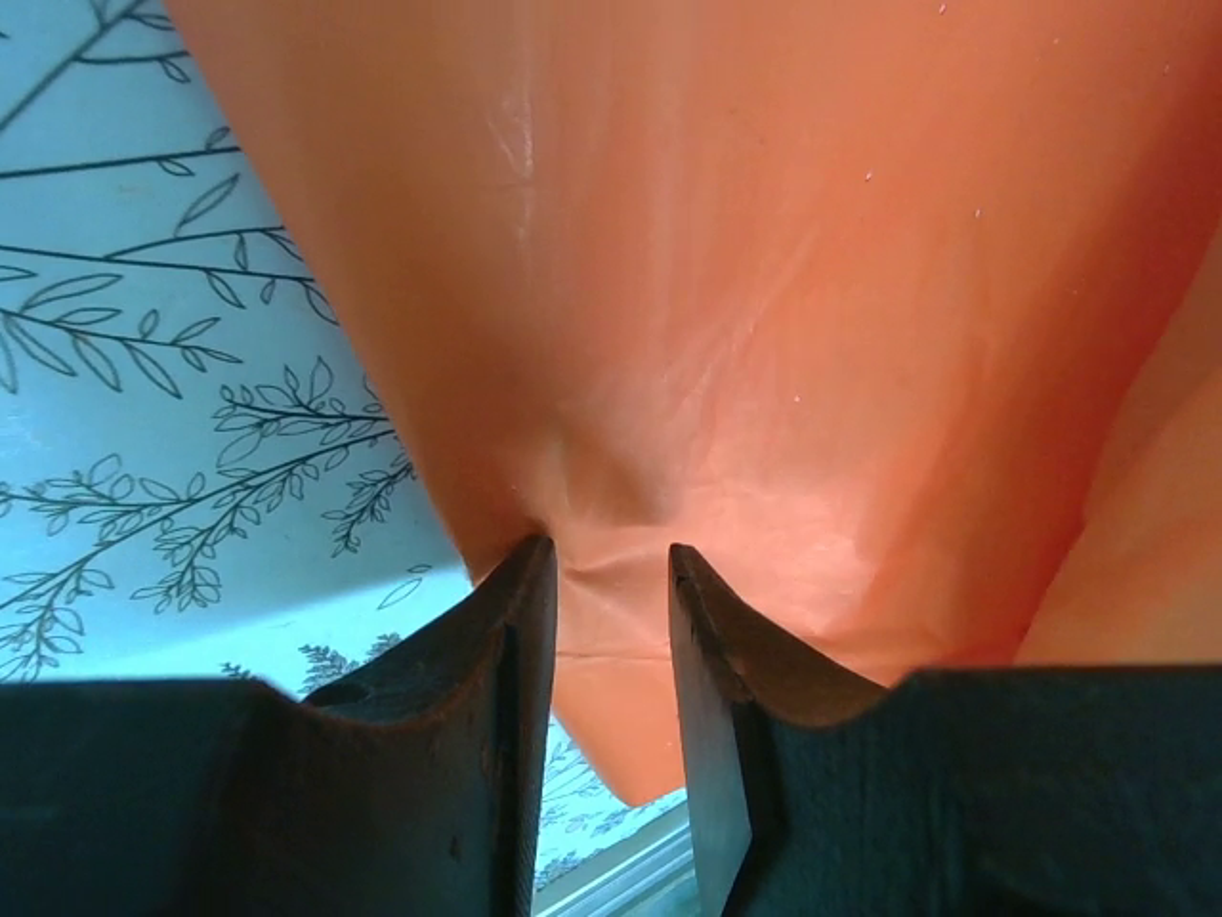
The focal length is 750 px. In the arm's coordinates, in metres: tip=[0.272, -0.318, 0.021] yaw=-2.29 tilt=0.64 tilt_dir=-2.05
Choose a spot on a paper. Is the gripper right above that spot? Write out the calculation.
Paper: pixel (764, 287)
Spot straight below the gripper: (599, 542)
Offset right in the picture ≈ 0.035 m
Offset up in the picture ≈ 0.047 m
Picture right, in the arm's axes = (cos(yaw), sin(yaw)) = (cos(-2.29), sin(-2.29)) = (-0.659, -0.752)
Picture up, in the arm's axes = (-sin(yaw), cos(yaw)) = (0.752, -0.659)
Move = offset right × picture right + offset up × picture up = 0.035 × (-0.659, -0.752) + 0.047 × (0.752, -0.659) = (0.012, -0.057) m
New position = tip + move = (0.272, -0.318) + (0.012, -0.057) = (0.284, -0.375) m
Length of the move = √(0.012² + (-0.057)²) = 0.058 m
Lined up (within 0.02 m)? 0.058 ≥ 0.02, so no
